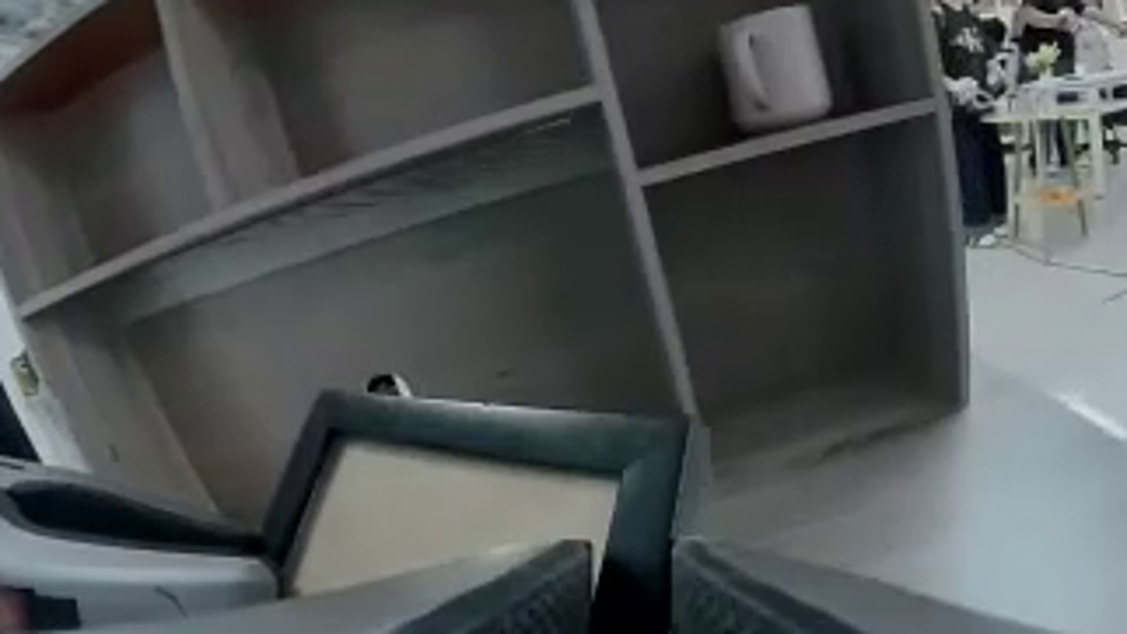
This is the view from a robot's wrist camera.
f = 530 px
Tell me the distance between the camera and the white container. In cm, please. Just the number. 38.5
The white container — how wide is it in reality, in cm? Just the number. 7.8
